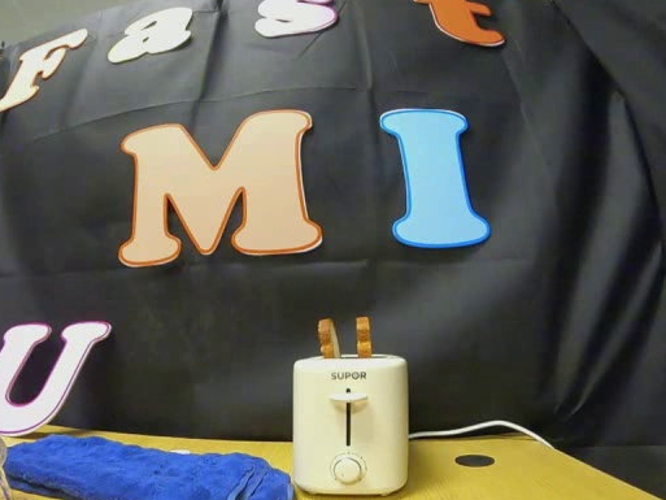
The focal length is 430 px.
### What is the distance between the surface at <418, 212> and the surface at <439, 417>, measured point to point?
roughly 39.6 cm

### What's the distance to the surface at <395, 368> from the camera position?
I'd estimate 41.0 cm.

### From where this photo was taken, how far away is the surface at <38, 211>?
About 80.4 cm.

### What's the distance to the surface at <126, 208> from the camera position?
Close to 76.8 cm.

